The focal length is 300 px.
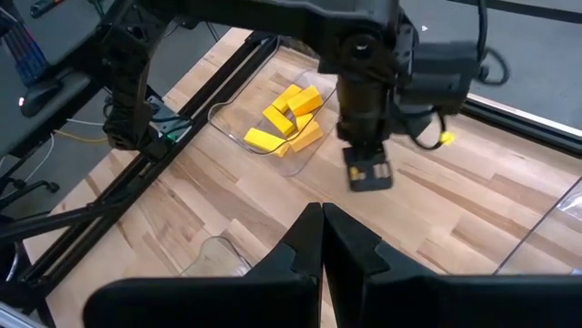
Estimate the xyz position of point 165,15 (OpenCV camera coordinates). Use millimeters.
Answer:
(-126, -144, 282)

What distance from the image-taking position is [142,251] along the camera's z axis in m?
0.559

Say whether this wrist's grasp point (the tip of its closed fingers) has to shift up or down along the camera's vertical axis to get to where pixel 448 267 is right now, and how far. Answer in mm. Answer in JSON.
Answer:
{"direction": "down", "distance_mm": 116}

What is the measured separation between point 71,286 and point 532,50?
6.460 feet

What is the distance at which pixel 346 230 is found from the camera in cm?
8.1

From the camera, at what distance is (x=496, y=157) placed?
430 mm

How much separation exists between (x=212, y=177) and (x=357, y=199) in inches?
11.46

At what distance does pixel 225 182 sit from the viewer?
22.44 inches

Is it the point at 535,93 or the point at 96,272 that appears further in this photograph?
the point at 535,93

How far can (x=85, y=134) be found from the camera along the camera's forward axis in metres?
2.302

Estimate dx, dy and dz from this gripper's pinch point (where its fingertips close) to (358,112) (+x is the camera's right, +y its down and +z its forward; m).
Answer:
(0.058, -0.077, 0.219)

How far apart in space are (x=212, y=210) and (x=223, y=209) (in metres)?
0.023

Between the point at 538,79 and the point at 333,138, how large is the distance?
1.363 meters

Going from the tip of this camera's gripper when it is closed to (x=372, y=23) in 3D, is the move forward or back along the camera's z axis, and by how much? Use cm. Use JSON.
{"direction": "forward", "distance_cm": 13.8}

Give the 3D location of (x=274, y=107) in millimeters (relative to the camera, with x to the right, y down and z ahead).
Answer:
(-46, -117, 594)

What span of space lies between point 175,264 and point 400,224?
0.390 m

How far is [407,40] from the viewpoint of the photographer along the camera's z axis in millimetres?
285

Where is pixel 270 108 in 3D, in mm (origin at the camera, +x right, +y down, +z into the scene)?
(-54, -113, 594)

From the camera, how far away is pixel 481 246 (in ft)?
1.268

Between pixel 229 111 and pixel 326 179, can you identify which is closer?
pixel 326 179

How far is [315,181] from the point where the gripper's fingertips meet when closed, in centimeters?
40.0

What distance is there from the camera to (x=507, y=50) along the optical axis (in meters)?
1.464

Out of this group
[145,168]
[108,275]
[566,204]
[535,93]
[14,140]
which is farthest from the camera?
[535,93]

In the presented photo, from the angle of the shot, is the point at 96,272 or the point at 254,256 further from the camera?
the point at 96,272

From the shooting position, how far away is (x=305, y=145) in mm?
544

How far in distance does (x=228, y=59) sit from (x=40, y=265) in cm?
59.5

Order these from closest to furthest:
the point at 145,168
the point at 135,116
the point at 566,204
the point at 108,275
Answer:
the point at 566,204 < the point at 135,116 < the point at 108,275 < the point at 145,168
